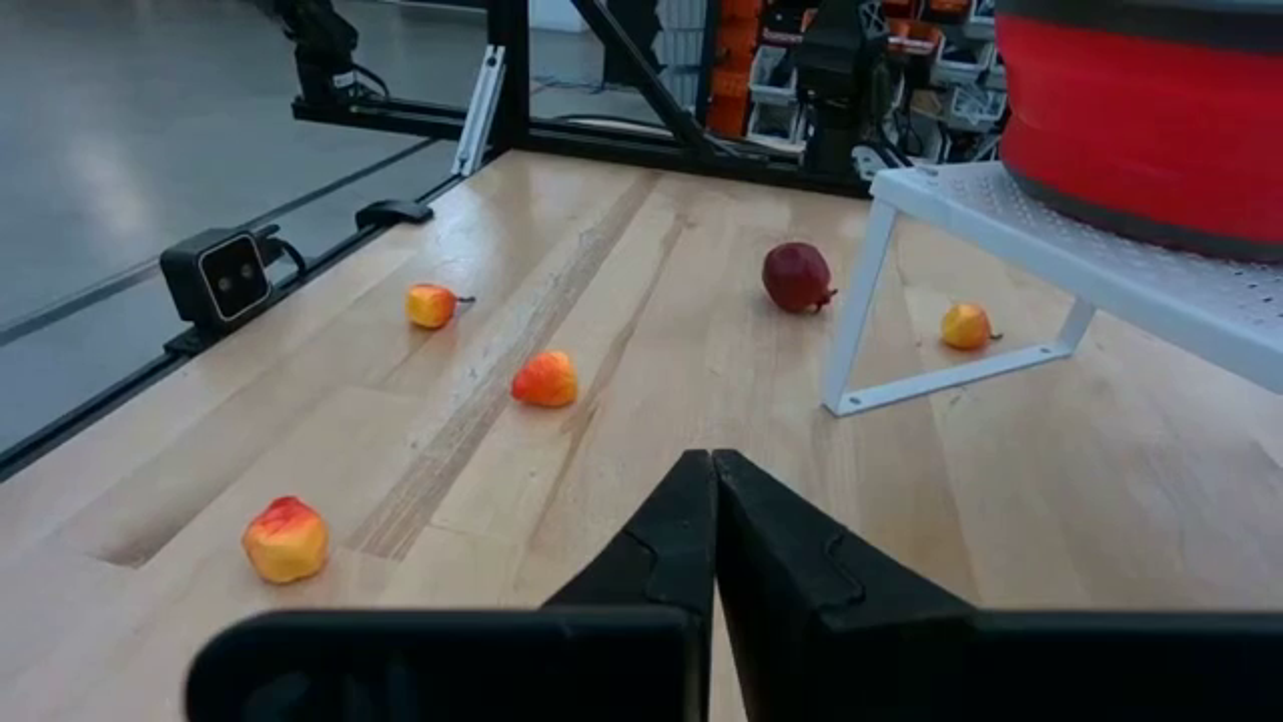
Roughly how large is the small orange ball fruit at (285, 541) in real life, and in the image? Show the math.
True span: about 3.0 cm
Endpoints: (261, 514), (313, 572)
Apparent span = sqrt((313 - 261)^2 + (572 - 514)^2) = 78 px
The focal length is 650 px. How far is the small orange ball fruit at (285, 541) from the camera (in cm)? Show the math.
Distance from the camera = focal length * true span / apparent span = 650 * 3.0 / 78 = 25.0 cm
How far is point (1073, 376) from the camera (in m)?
0.424
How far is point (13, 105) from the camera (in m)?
3.284
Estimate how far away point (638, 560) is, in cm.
6.7
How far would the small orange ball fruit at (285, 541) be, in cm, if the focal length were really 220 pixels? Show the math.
Distance from the camera = focal length * true span / apparent span = 220 * 3.0 / 78 = 8.5 cm
